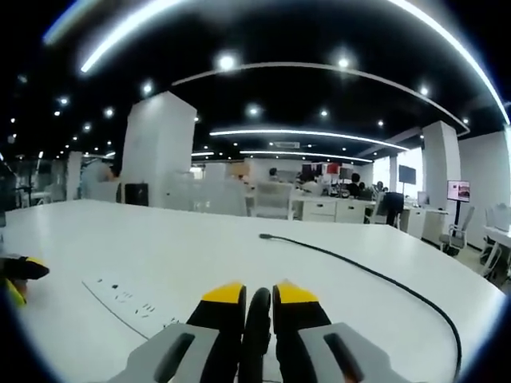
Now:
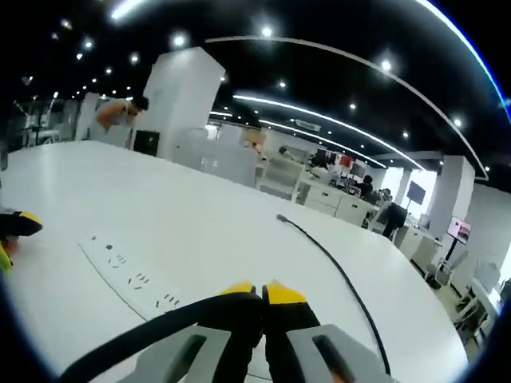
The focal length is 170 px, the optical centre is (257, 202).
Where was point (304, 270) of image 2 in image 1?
[306, 276]
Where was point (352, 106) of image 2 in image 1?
[324, 113]
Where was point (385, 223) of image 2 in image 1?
[385, 213]
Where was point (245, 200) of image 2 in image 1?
[239, 228]
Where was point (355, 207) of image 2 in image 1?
[352, 209]
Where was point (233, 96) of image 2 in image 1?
[210, 133]
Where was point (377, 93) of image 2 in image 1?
[343, 93]
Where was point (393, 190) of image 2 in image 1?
[385, 180]
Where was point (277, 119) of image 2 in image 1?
[257, 146]
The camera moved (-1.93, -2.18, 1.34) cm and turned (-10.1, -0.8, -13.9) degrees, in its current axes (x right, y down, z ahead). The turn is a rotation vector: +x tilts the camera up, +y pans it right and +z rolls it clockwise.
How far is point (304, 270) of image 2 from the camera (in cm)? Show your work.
Match in image 1: (306, 276)
Lens distortion: too large to triangulate
Depth ≈ 26.1 cm
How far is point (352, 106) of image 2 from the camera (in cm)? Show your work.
Match in image 1: (324, 113)
Lens distortion: too large to triangulate
Depth ≈ 298.1 cm
